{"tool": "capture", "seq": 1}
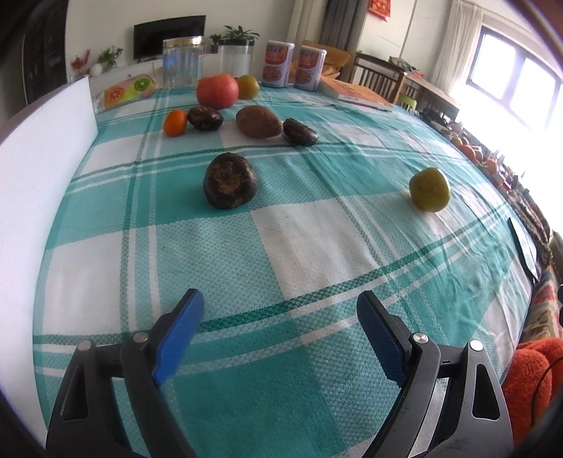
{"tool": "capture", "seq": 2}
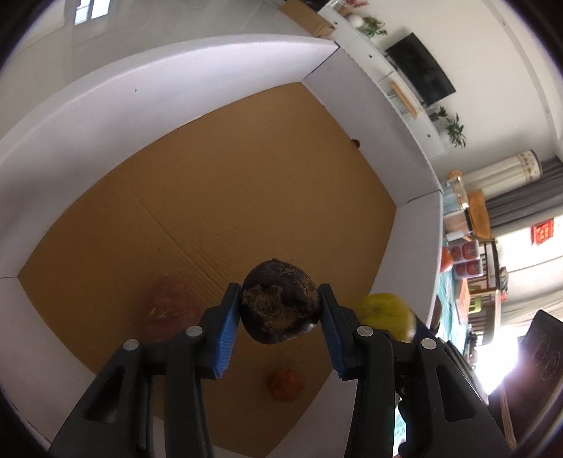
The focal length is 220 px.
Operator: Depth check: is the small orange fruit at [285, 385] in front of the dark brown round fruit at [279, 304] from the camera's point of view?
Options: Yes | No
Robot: No
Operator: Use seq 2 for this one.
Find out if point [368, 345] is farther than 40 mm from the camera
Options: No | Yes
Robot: Yes
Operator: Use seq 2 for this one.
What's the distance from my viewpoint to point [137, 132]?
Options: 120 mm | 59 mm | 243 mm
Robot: 120 mm
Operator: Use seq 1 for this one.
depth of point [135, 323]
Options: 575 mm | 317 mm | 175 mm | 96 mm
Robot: 96 mm
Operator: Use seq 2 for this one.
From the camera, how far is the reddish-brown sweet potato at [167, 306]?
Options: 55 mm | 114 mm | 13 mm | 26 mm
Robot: 114 mm
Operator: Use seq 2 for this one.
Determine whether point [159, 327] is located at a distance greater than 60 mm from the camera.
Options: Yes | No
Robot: Yes
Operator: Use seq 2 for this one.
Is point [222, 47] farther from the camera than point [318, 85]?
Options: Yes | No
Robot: No
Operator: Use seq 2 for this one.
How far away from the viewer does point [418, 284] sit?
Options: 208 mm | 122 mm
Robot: 208 mm
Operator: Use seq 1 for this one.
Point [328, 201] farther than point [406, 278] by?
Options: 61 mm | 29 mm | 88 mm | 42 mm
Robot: 42 mm
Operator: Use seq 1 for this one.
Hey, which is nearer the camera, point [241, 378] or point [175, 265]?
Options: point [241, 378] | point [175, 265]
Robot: point [241, 378]
